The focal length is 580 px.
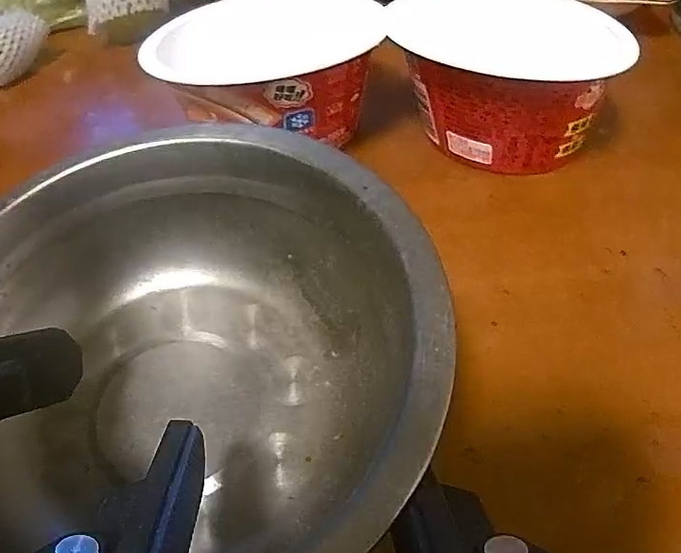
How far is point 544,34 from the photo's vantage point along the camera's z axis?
246 mm

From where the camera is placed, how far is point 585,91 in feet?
0.65

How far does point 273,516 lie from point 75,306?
0.292 feet

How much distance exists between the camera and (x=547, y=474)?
0.467 feet

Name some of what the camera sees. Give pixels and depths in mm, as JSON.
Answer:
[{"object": "wide steel bowl", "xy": [212, 246], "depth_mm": 171}]

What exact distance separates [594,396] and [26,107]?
1.169 feet

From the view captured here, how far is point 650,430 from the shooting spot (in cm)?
14.8

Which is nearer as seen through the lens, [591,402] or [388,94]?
[591,402]

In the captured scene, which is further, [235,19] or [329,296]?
[235,19]

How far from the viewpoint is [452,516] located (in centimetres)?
8.9

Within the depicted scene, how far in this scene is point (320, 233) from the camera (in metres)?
0.16

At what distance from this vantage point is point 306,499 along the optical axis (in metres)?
0.13

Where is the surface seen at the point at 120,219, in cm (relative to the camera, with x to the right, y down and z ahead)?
(-6.7, -1.8, 16.9)

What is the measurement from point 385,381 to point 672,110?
249 millimetres

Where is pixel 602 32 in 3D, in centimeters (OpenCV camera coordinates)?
(11.7, -10.7, 22.3)

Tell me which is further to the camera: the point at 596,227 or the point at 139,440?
the point at 596,227

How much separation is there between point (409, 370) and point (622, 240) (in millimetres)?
134

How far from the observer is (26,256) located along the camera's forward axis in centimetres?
15.9
